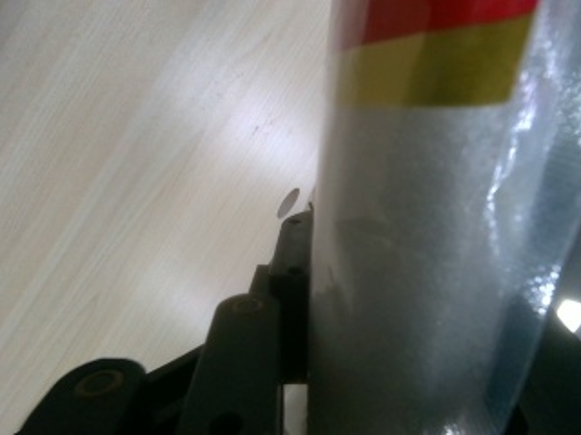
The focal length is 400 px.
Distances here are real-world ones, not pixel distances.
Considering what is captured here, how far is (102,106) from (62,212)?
0.063m

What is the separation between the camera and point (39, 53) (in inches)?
7.06

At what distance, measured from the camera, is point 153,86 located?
22.3 cm

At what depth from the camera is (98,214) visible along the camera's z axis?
24.3cm

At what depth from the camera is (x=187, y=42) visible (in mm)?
224

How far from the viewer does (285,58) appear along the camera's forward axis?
0.287 metres

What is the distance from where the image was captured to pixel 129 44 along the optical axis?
0.205 metres

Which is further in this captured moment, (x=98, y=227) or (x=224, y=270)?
(x=224, y=270)

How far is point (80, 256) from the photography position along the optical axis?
24.8 cm

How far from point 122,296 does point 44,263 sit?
7.0cm

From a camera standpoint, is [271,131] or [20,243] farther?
[271,131]

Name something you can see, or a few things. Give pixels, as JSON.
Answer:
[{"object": "bag", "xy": [431, 252]}]

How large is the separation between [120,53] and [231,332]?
0.606 feet

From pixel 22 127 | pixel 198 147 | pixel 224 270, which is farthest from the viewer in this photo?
pixel 224 270

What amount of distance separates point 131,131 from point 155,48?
47 millimetres

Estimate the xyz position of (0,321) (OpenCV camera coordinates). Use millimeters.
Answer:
(-160, 58, 233)

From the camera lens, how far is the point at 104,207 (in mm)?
243

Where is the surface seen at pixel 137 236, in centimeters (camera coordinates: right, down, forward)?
(-10.2, 1.3, 27.4)
